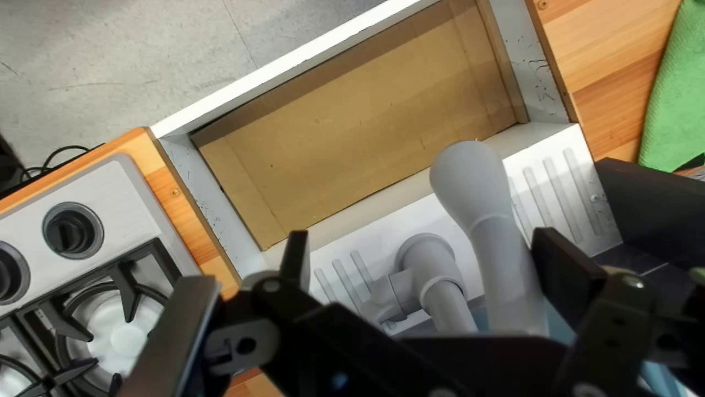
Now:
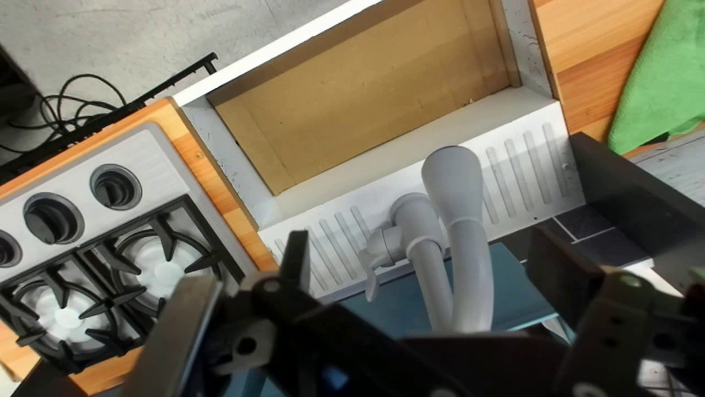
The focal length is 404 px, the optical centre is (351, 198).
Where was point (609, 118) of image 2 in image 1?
[637, 141]
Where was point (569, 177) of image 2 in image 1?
[599, 211]
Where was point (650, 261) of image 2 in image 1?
out of view
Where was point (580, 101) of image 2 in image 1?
[602, 123]
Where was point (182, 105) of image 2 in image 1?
[159, 136]
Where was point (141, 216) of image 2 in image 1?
[100, 266]
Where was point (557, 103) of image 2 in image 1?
[576, 126]
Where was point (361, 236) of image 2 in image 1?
[363, 288]
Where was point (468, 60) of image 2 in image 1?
[471, 96]
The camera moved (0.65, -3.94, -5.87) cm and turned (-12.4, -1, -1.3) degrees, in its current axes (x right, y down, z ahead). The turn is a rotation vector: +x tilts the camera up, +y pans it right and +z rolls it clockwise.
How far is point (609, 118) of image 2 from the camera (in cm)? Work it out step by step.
In image 1: (637, 141)
Lens distortion: small
Corrected for the turn = (637, 141) rotated by (12.4, 1, 1.3) degrees = (666, 53)
Parallax in y = 53 - 118 = -65 px
Pixels from centre = 53 - 198 = -145 px
Depth = (focal length · move down - pixels from centre · move ahead) / parallax = (404 · (-3.94) - (-145) · (-5.87)) / (-65) = (-1591.76 - 851.15) / (-65) = -2442.91 / (-65) = 37.6 cm
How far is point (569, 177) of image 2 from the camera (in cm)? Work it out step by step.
In image 1: (599, 211)
Lens distortion: small
Corrected for the turn = (599, 211) rotated by (12.4, 1, 1.3) degrees = (613, 128)
Parallax in y = 128 - 177 = -49 px
Pixels from centre = 128 - 198 = -70 px
Depth = (focal length · move down - pixels from centre · move ahead) / parallax = (404 · (-3.94) - (-70) · (-5.87)) / (-49) = (-1591.76 - 410.9) / (-49) = -2002.66 / (-49) = 40.9 cm
